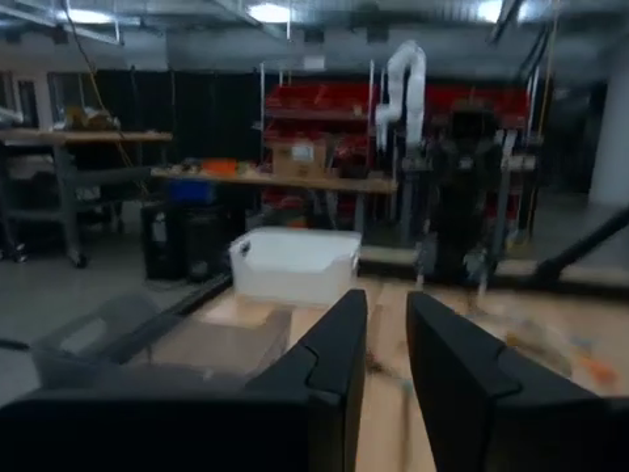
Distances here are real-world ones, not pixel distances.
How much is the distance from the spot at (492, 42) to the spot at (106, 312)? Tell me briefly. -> approx 5.05 m
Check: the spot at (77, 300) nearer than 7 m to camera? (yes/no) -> yes
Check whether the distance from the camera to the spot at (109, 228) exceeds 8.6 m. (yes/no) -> no
